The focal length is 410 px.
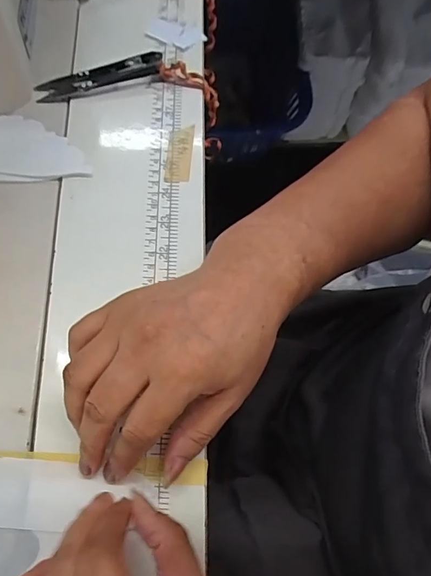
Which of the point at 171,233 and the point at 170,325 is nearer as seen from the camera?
the point at 170,325

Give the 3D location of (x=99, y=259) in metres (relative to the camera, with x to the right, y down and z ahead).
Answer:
(-0.082, -0.018, 0.290)

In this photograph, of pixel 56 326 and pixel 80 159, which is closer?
pixel 56 326

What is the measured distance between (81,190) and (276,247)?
15.6 centimetres

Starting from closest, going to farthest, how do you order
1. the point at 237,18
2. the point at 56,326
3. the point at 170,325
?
the point at 170,325 < the point at 56,326 < the point at 237,18

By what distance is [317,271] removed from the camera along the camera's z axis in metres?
0.267

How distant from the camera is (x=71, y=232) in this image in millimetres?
300

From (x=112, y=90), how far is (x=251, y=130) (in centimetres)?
50.5

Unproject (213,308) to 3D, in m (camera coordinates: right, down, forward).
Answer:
(-0.002, 0.013, 0.225)

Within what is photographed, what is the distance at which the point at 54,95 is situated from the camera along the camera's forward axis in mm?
353

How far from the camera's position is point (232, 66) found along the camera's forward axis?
38.14 inches

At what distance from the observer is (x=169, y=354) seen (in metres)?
0.199

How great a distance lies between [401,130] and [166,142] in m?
0.163

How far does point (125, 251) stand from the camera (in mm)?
298

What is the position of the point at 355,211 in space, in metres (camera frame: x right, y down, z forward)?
(0.087, -0.044, 0.295)

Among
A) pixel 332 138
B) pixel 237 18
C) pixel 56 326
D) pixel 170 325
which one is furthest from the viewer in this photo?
pixel 332 138

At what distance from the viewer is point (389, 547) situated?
0.217 m

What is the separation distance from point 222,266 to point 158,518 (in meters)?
0.142

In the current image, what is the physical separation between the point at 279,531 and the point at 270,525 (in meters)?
0.010

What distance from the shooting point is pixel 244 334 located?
22.4cm

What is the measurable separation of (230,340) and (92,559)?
12.2 cm

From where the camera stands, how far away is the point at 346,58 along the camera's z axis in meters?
0.897

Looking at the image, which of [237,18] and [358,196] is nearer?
[358,196]
